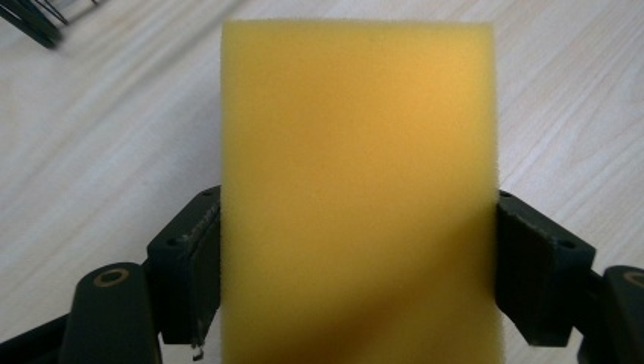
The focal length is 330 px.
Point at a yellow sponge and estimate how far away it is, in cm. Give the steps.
Pixel: (359, 184)
Edge pixels: (222, 192), (495, 192)
Apparent span = 495 - 222 = 273 px
True span ≈ 6.6 cm
Depth = focal length * true span / apparent span = 330 * 6.6 / 273 = 8.0 cm
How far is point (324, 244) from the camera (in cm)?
7.6
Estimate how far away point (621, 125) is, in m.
0.145
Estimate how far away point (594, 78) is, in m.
0.145
